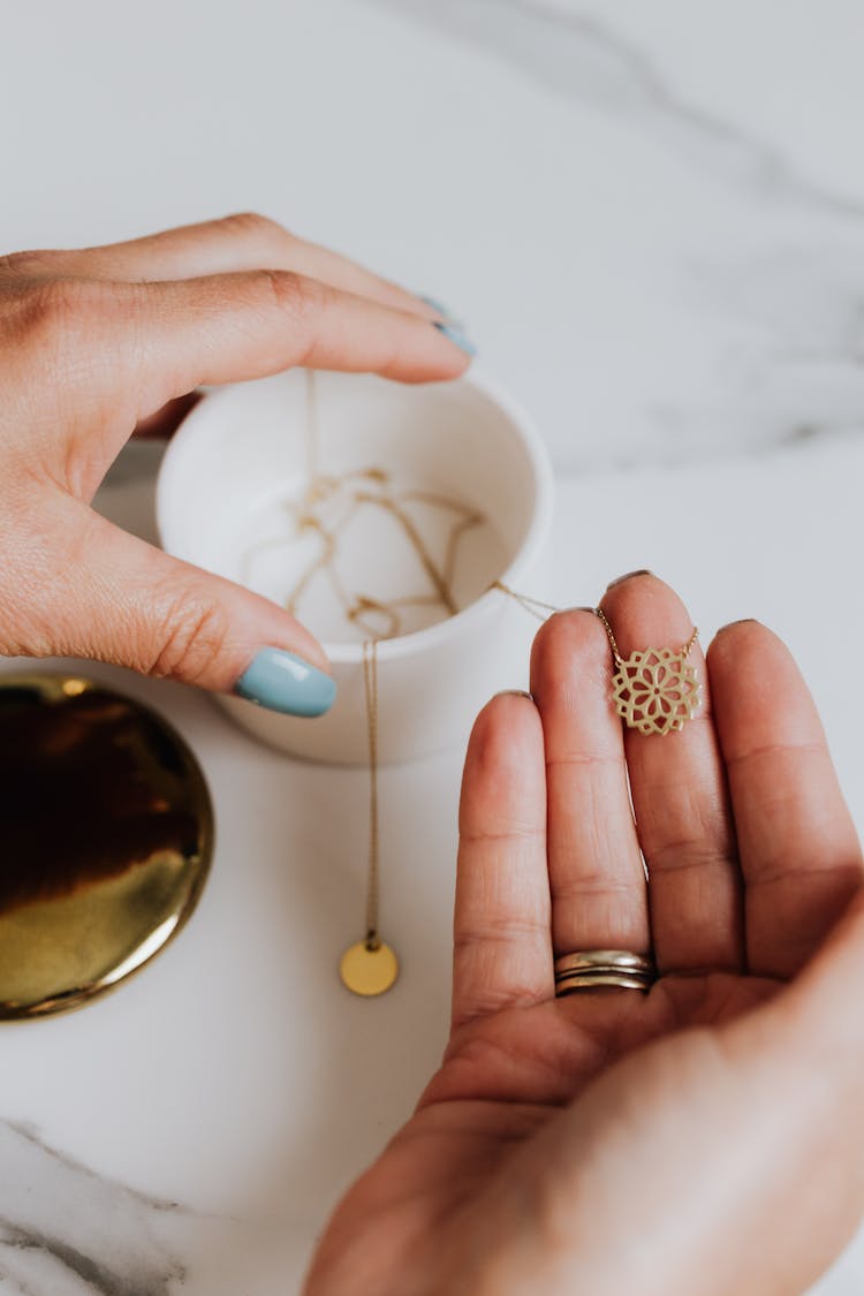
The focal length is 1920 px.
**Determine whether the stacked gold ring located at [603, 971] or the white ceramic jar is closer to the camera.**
The stacked gold ring is the nearer one.

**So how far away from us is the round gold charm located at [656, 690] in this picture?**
Estimated at 36.1 cm.

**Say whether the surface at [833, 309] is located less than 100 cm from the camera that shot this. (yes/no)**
yes

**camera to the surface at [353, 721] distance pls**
The surface at [353, 721] sits about 39.0 cm away.

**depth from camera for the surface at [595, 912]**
I'd estimate 35.7 cm.

